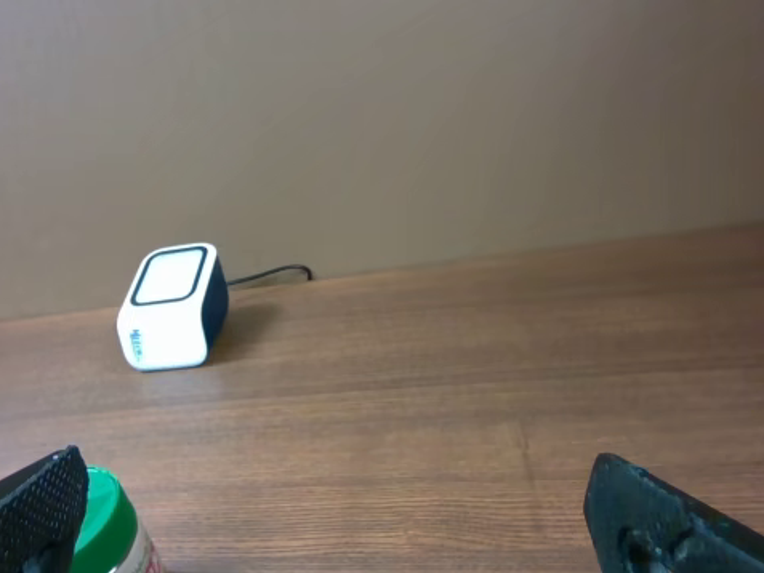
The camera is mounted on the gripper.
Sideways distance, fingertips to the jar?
left: 3.9 in

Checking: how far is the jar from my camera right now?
9.1 in

